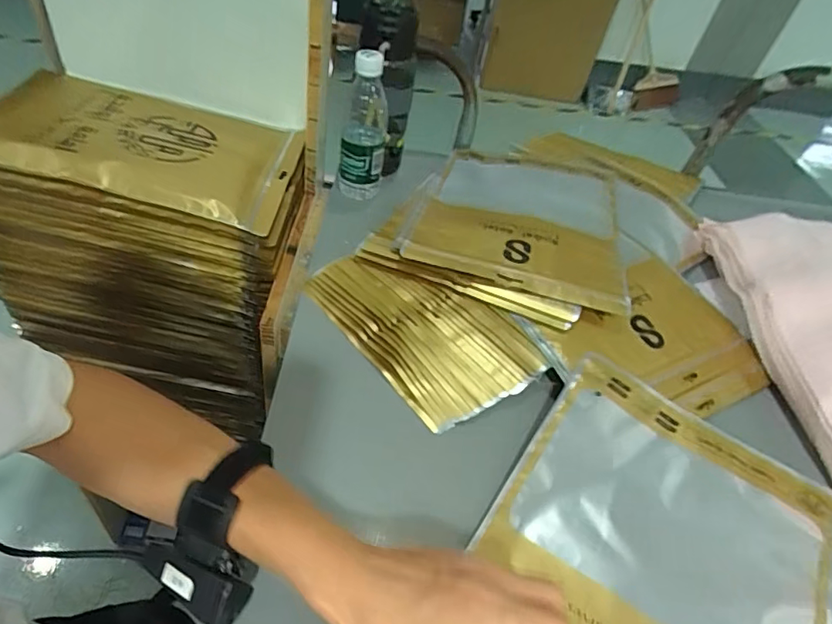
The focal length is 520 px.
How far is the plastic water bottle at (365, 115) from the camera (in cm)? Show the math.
Edge pixels: (376, 50), (354, 198)
Physical span ≈ 19.5 cm
Span in pixels = √((376 - 354)² + (198 - 50)²) = 150 px
Distance from the camera = focal length · physical span / span in pixels = 520 · 19.5 / 150 = 67.6 cm
